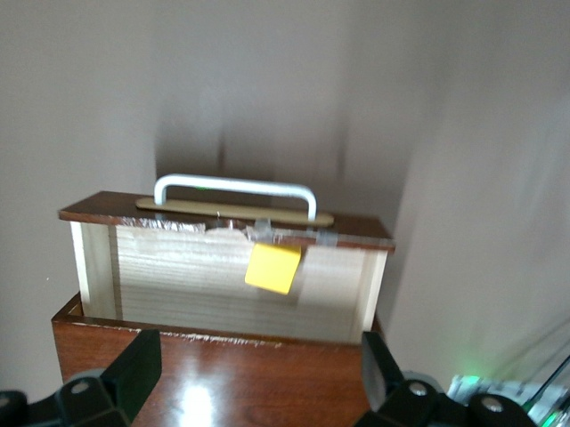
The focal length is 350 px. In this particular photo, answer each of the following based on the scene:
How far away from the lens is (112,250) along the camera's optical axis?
0.41 meters

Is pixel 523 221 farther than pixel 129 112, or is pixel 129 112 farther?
pixel 523 221

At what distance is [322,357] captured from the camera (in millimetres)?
341

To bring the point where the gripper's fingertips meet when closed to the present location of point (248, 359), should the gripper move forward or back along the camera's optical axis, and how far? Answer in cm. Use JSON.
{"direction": "forward", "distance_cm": 18.1}

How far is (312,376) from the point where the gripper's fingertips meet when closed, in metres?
0.22

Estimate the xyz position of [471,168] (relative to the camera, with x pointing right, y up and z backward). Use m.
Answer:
(0.259, 0.065, -0.481)

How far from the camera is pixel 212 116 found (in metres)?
0.47

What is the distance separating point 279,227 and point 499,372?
0.55 m

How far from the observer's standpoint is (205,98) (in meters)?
0.46

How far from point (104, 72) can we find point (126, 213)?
0.771 feet

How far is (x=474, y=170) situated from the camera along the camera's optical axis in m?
0.48

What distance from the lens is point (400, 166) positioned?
0.48 meters

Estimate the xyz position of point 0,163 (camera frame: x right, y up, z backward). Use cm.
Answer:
(-42.2, 7.6, -50.3)

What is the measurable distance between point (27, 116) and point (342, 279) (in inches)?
19.06

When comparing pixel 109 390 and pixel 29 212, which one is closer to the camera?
pixel 109 390

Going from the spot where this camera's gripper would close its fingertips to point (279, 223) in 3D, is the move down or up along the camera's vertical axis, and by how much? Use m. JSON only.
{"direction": "up", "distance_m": 0.051}

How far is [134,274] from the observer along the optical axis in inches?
16.52

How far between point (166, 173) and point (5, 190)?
255mm

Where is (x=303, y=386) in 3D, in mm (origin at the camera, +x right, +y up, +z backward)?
(17, -178, -356)

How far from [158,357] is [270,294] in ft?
0.92

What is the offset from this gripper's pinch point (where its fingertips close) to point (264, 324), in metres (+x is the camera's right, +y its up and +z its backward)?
(-0.019, -0.080, -0.277)

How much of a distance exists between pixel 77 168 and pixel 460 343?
68.2 cm

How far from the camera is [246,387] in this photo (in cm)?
35.8

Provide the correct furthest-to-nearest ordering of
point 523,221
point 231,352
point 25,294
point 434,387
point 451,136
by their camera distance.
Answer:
point 25,294, point 523,221, point 451,136, point 231,352, point 434,387

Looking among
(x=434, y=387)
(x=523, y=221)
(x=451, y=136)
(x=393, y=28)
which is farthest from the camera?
(x=523, y=221)

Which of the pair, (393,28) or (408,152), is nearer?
(393,28)

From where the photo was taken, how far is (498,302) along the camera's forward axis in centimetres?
56.2
